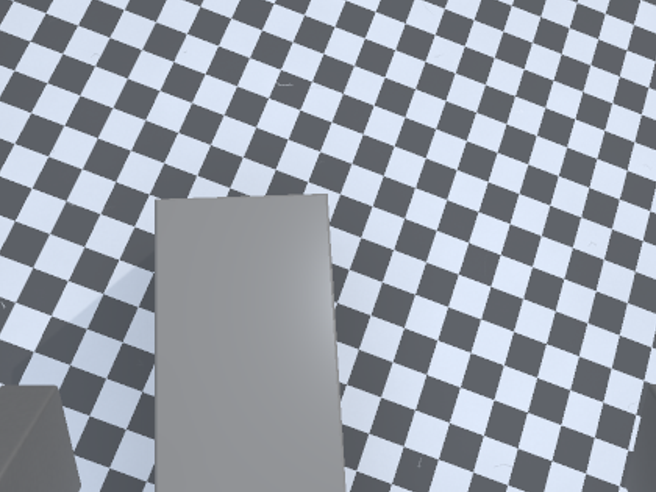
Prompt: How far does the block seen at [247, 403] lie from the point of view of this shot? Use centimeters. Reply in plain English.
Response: It's 15.9 centimeters away.

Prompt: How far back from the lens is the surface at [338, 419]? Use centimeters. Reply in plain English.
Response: Its depth is about 16.0 centimeters.

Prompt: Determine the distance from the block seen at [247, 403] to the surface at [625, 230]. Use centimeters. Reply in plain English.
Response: They're about 13.5 centimeters apart.

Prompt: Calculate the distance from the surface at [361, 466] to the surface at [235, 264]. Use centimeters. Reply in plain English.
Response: ~7.3 centimeters

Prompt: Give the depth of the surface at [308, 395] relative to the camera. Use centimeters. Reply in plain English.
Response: Depth: 16.0 centimeters.

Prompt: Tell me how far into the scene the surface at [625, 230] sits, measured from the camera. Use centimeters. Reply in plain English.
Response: The depth is 21.6 centimeters.

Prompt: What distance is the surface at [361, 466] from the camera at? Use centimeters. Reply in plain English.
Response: Roughly 19.4 centimeters.

